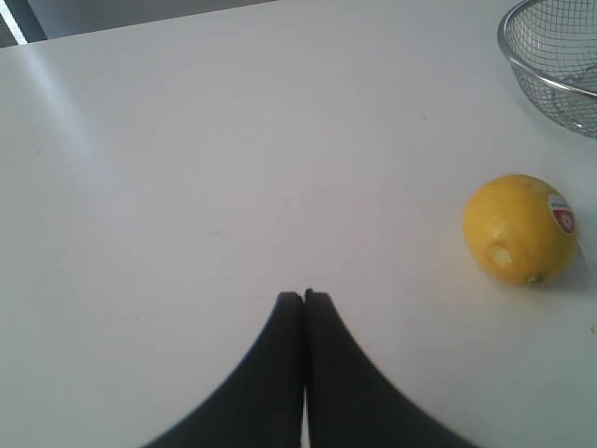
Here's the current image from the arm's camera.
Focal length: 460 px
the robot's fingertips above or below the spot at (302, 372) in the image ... Above.
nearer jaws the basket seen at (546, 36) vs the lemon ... The lemon.
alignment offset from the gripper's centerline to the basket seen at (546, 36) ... Right: 220 mm; up: 66 mm.
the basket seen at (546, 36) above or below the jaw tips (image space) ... Above.
